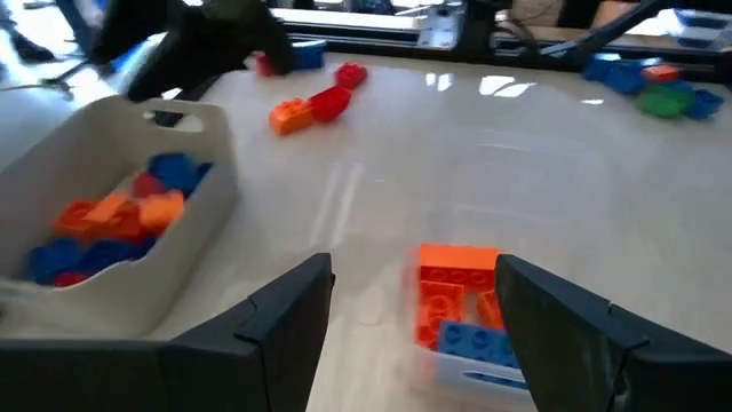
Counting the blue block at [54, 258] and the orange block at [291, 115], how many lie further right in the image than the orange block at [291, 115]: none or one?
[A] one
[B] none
[B] none
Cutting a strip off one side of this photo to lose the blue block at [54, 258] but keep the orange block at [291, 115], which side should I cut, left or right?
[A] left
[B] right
[A] left
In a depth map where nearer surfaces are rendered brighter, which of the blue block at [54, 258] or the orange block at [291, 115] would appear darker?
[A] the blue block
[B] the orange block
[B] the orange block
